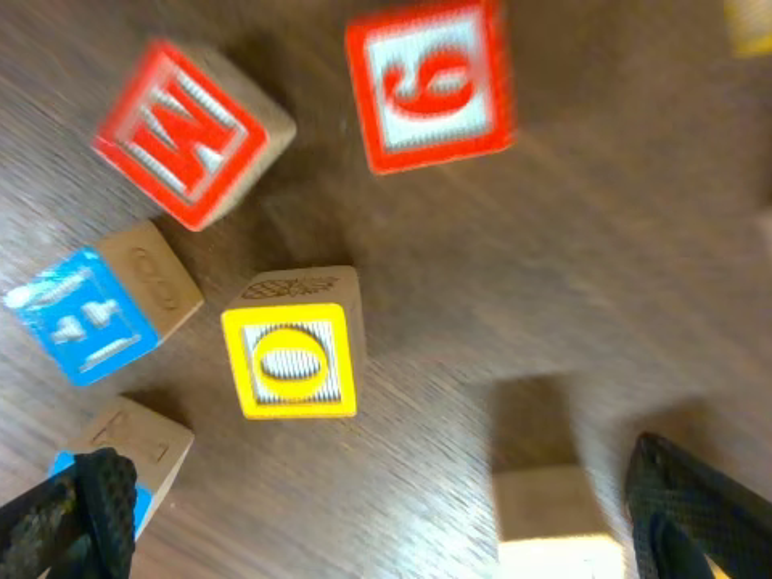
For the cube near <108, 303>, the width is 2.9cm.
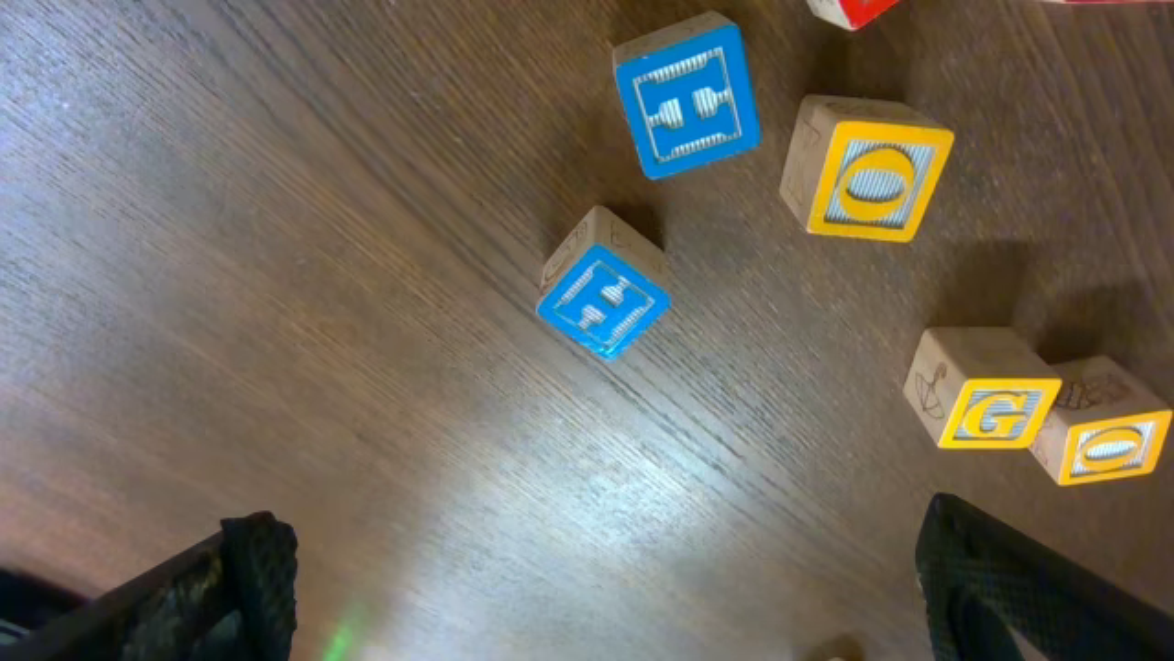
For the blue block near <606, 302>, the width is 2.9cm.
